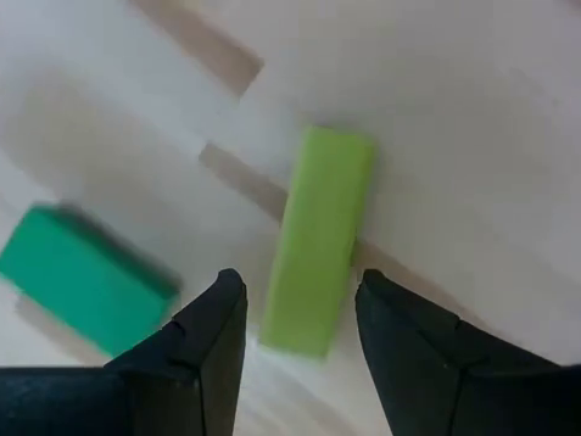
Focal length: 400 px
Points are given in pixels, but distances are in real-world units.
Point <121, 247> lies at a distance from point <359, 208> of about 88 millimeters.
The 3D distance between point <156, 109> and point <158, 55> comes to 20 millimeters.
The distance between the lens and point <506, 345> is 67 millimeters.
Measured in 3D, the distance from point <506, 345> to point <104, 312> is 118 millimeters.
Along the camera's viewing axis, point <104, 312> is 130 millimeters out.
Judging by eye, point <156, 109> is 143 millimeters from the camera.
